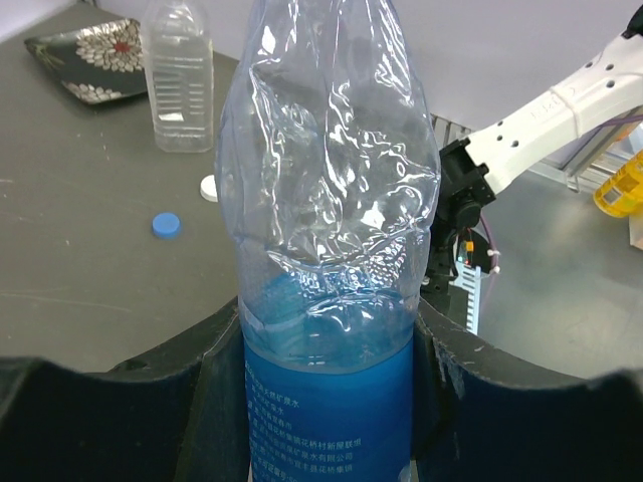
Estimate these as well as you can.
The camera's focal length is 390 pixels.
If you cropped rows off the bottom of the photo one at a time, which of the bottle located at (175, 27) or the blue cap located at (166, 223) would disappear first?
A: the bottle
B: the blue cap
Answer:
B
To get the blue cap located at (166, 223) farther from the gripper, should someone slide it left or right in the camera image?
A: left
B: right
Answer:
A
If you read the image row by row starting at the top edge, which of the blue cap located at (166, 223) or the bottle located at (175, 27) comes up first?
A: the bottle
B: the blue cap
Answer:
A
